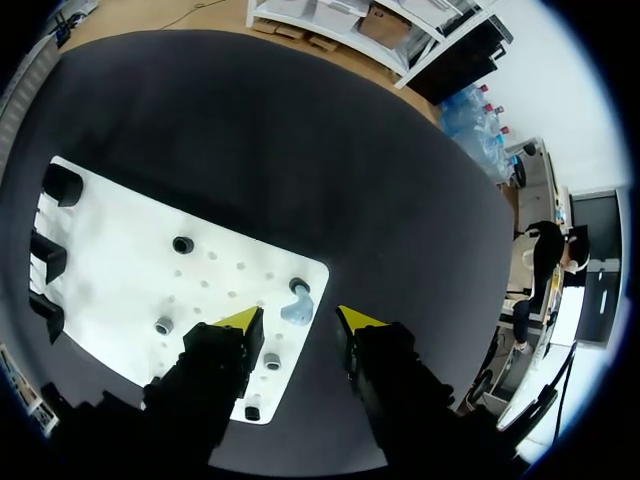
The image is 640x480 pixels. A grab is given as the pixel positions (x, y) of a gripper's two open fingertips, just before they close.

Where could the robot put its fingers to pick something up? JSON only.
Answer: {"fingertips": [[273, 278], [315, 314]]}

